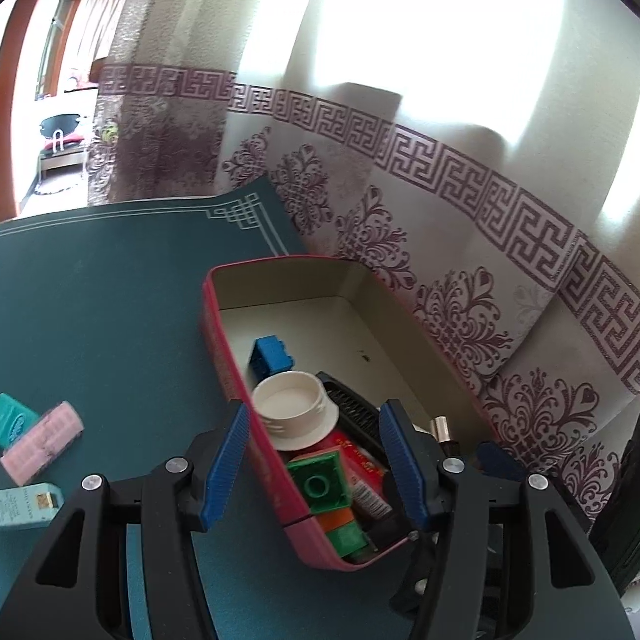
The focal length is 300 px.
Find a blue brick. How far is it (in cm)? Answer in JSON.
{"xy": [272, 355], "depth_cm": 22.7}
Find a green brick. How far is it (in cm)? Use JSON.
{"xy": [319, 483], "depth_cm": 14.9}
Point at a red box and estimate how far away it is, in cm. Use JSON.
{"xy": [217, 315], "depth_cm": 20.3}
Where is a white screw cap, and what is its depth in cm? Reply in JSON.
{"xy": [295, 411], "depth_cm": 19.6}
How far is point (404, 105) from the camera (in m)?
0.213
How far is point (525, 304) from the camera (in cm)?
17.2
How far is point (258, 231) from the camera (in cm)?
40.1
